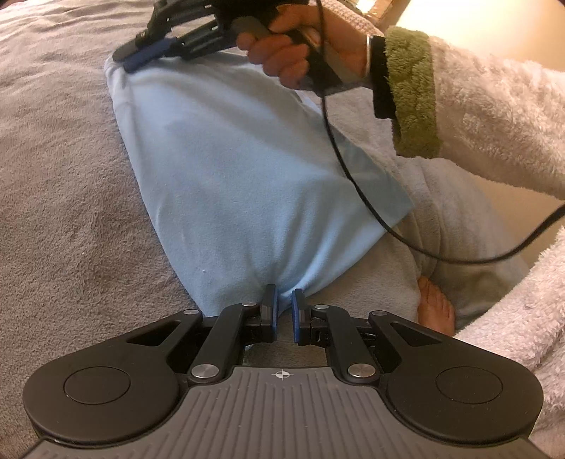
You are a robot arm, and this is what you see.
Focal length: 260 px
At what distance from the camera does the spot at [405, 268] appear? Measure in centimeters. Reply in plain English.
In this image, the depth of the spot at [405, 268] is roughly 23.7 centimeters.
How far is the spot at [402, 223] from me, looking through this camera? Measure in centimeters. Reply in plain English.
The spot at [402, 223] sits 26.7 centimeters from the camera.
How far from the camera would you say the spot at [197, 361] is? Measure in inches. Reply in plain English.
The spot at [197, 361] lies at roughly 2.5 inches from the camera.
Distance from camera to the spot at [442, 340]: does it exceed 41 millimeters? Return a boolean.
True
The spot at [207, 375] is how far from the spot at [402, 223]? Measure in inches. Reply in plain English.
The distance from the spot at [402, 223] to the spot at [207, 375] is 10.3 inches.
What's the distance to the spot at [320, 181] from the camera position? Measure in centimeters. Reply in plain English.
The camera is separated from the spot at [320, 181] by 19.8 centimeters.
